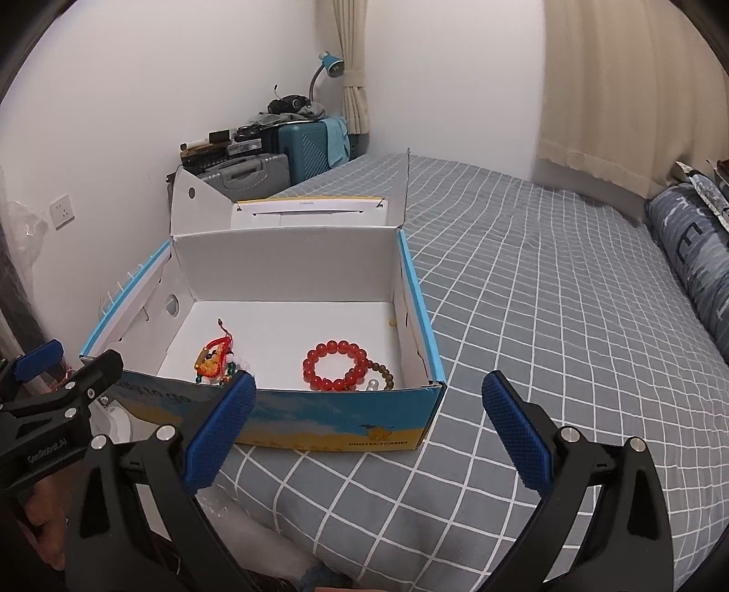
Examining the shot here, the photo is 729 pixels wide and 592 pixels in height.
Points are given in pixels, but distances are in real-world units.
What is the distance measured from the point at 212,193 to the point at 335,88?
111.8 centimetres

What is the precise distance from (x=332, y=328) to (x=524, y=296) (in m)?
0.333

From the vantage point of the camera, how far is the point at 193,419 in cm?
6.8

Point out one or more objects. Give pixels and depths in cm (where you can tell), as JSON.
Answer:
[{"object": "bed", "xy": [547, 319], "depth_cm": 38.8}, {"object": "red bead bracelet", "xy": [335, 364]}, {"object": "brown bead bracelet", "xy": [385, 371]}]

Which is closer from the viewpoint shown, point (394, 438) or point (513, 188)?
point (394, 438)

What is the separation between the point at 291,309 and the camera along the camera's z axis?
0.389 metres

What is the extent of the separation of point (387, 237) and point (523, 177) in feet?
3.413

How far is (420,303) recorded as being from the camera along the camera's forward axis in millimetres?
230

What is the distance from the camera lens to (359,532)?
6.65 inches

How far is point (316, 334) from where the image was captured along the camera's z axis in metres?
0.353

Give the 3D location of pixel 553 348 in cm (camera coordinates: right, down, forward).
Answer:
(25.5, 7.4, 33.1)

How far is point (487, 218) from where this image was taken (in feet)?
2.519

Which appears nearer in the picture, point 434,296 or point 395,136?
point 434,296

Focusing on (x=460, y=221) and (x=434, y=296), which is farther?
(x=460, y=221)

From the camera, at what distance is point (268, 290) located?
0.388m

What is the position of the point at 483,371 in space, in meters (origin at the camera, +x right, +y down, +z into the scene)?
(0.132, 0.089, 0.307)

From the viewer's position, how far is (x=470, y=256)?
1.829ft

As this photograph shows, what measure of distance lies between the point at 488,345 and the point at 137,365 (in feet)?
1.460
